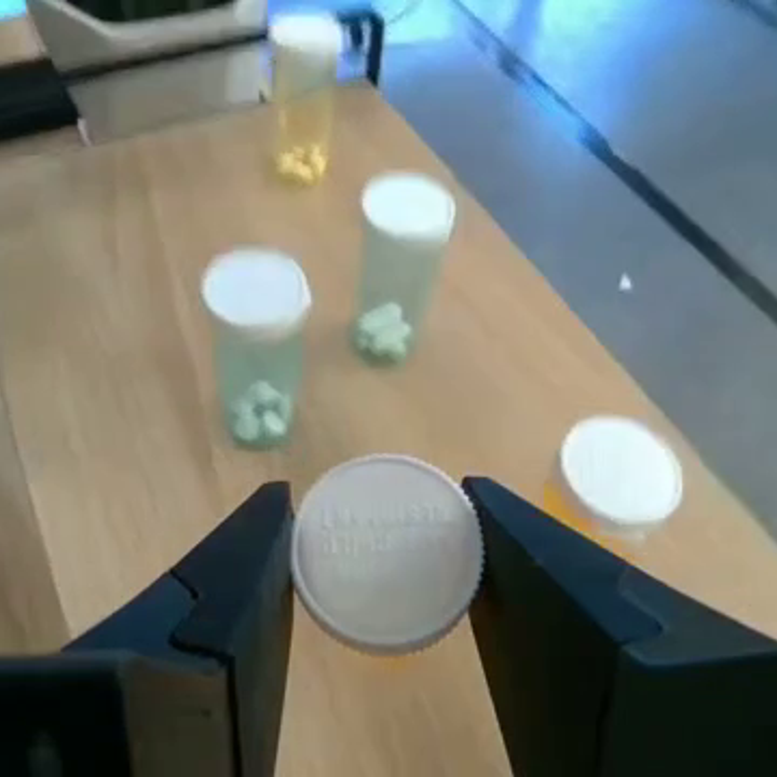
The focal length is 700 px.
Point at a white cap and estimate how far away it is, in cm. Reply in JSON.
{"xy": [387, 549], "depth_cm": 9.2}
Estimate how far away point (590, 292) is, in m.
1.643
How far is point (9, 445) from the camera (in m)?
0.380
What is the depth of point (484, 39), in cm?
227.3
